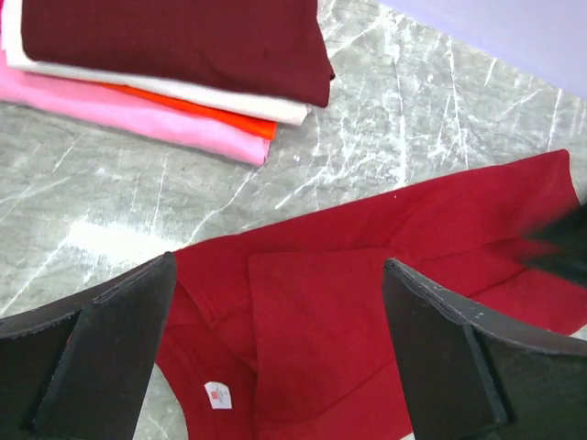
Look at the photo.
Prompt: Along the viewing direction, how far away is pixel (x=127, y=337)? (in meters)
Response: About 0.107 meters.

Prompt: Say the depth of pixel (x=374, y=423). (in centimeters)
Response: About 37.5 centimeters.

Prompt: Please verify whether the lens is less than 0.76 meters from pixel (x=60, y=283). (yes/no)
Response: Yes.

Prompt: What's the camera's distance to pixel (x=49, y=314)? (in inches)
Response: About 3.3 inches.

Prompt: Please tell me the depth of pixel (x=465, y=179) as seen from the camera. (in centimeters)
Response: About 48.8 centimeters.

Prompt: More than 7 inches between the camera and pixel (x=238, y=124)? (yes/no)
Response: Yes.

